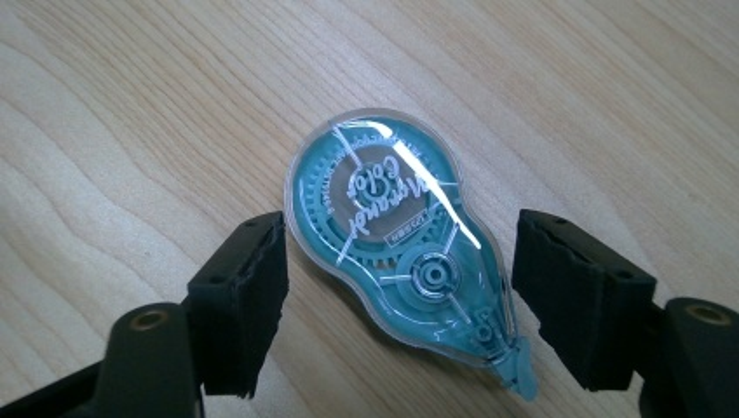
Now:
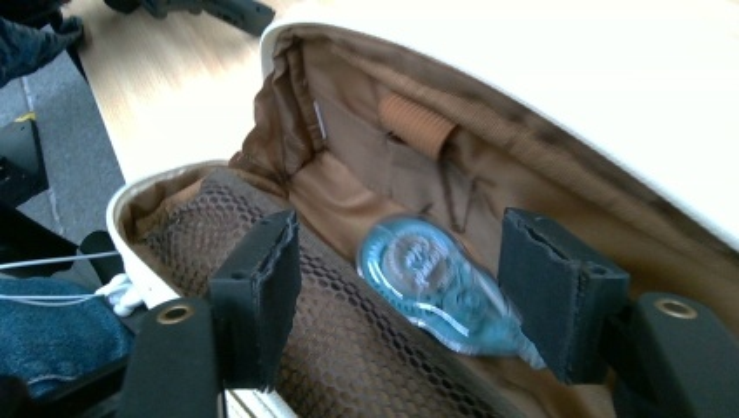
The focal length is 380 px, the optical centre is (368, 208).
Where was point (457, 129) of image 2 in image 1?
out of view
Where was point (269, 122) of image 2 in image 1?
out of view
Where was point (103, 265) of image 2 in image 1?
out of view
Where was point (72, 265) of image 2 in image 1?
out of view
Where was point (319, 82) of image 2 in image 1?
out of view
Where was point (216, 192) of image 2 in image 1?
out of view
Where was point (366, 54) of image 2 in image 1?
out of view
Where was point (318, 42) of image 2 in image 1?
out of view
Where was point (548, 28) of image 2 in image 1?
out of view
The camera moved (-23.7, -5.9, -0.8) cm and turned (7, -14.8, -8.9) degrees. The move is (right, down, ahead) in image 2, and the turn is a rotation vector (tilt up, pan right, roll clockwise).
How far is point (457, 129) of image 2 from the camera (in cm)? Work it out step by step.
In image 1: out of view, so can't triangulate
Estimated depth ≈ 11.5 cm
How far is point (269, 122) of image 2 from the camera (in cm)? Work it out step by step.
In image 1: out of view, so can't triangulate
Estimated depth ≈ 17.9 cm
